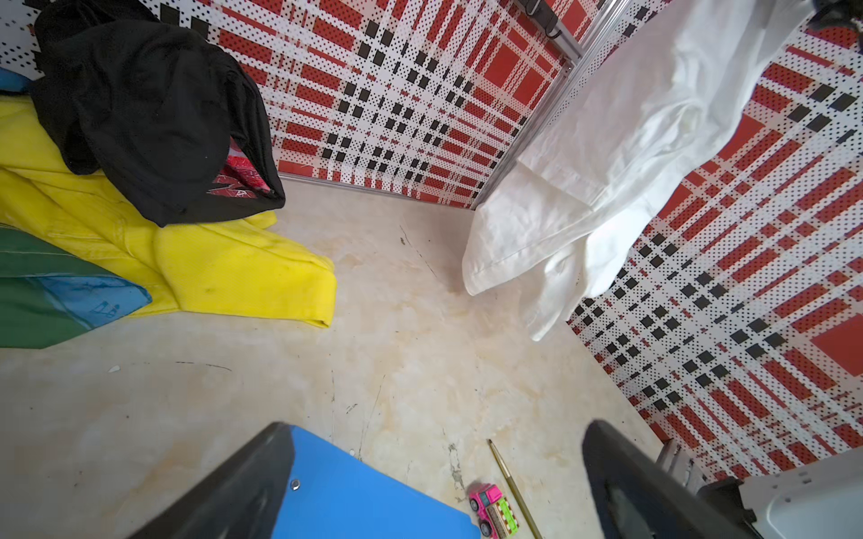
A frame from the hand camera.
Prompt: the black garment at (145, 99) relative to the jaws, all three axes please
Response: 26.5 centimetres to the left; 9.1 centimetres up; 25.6 centimetres forward

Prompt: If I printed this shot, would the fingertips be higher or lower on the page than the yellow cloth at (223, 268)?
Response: lower

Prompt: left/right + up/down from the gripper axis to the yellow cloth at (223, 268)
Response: 23.6 centimetres to the left; 6.6 centimetres down

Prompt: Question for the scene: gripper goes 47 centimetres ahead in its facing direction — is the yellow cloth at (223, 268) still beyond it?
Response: nope

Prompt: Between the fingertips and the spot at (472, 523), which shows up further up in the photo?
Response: the fingertips

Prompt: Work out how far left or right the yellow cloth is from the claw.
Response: 23.6 centimetres to the left

